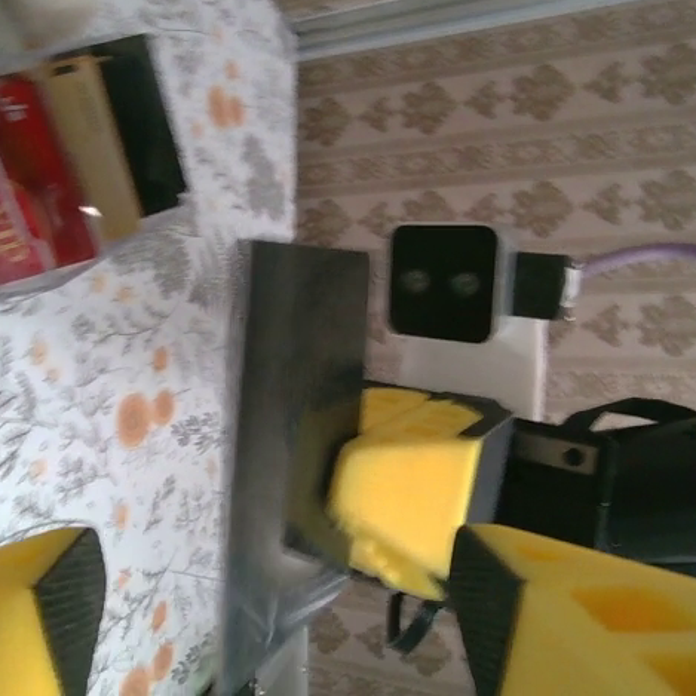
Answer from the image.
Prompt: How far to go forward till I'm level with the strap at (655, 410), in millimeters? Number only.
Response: 132

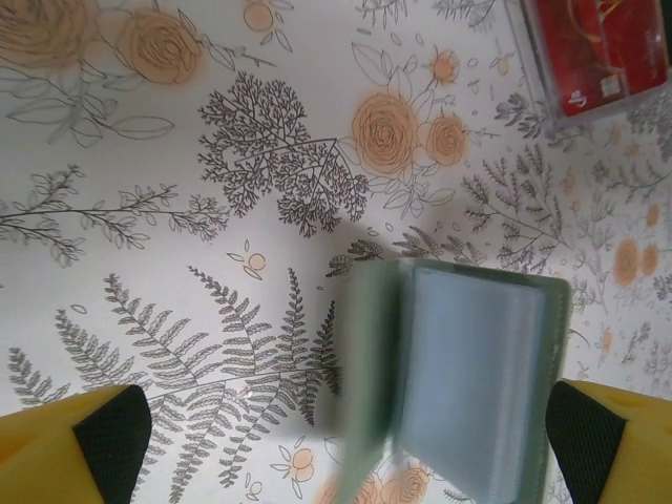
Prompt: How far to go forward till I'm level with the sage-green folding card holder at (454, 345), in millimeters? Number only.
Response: 73

